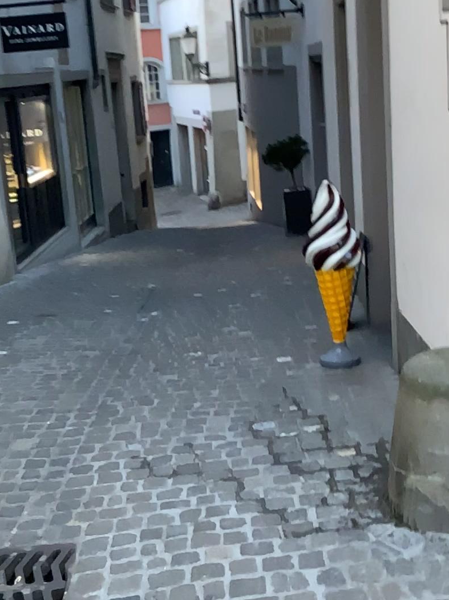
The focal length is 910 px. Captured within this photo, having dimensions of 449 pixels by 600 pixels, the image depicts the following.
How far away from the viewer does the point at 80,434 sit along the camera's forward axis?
384 centimetres

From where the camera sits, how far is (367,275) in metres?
4.82

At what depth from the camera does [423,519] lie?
270 cm

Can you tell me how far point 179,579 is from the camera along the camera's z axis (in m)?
2.60

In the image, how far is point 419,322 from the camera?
3747 millimetres

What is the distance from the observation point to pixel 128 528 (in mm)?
2959

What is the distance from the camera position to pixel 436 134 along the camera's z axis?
315 centimetres

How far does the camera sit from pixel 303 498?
3006 millimetres

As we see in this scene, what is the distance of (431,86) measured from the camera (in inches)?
125
